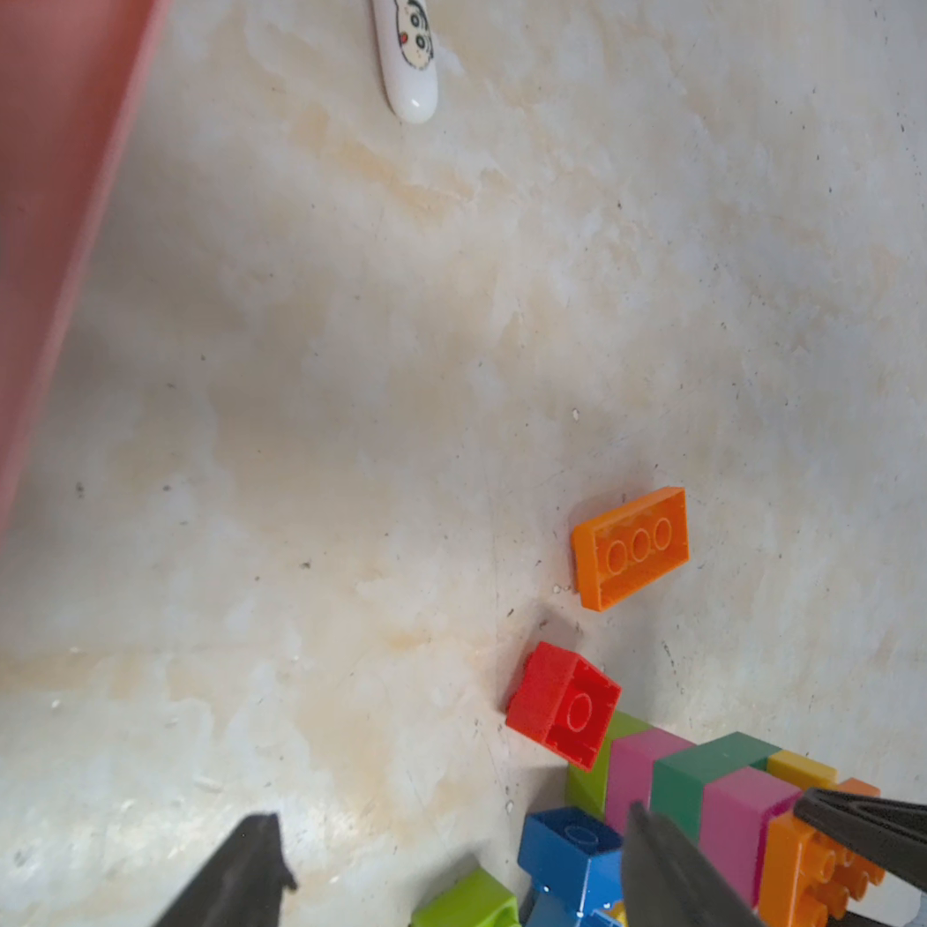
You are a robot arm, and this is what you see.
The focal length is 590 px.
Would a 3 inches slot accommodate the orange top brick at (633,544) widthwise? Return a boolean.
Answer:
true
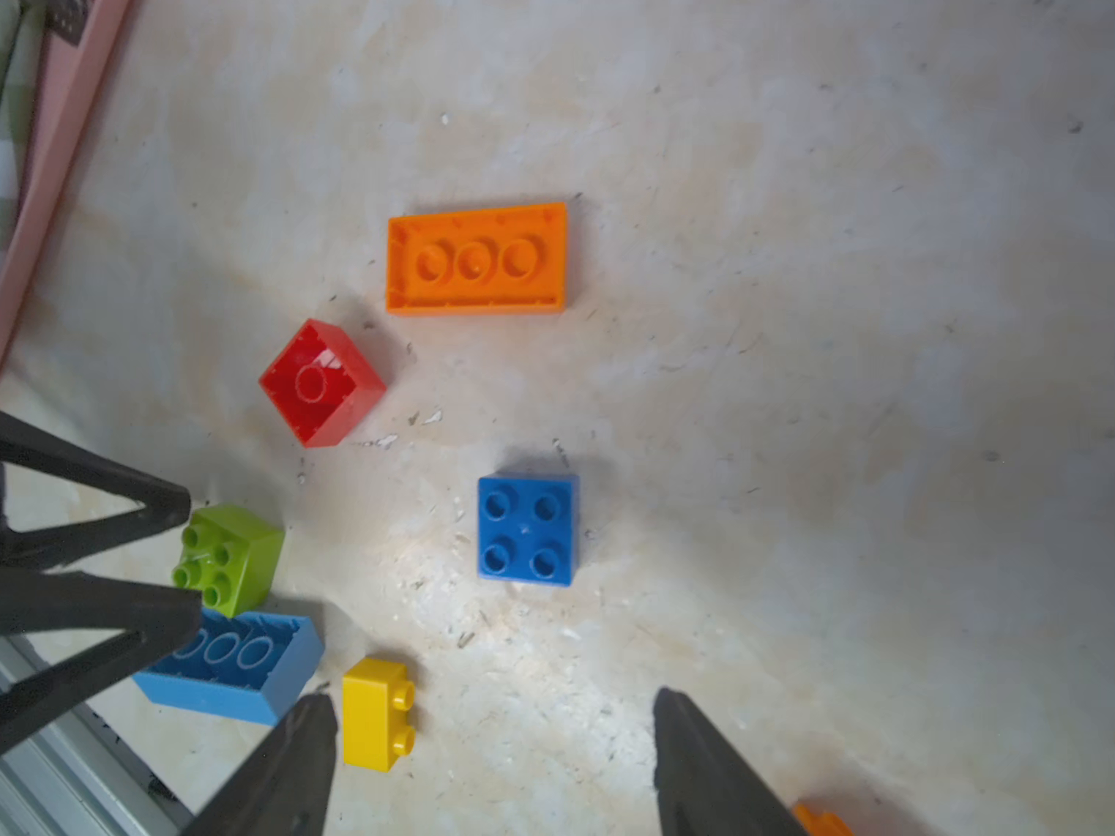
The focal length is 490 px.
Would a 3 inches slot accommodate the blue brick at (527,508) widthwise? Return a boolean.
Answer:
true
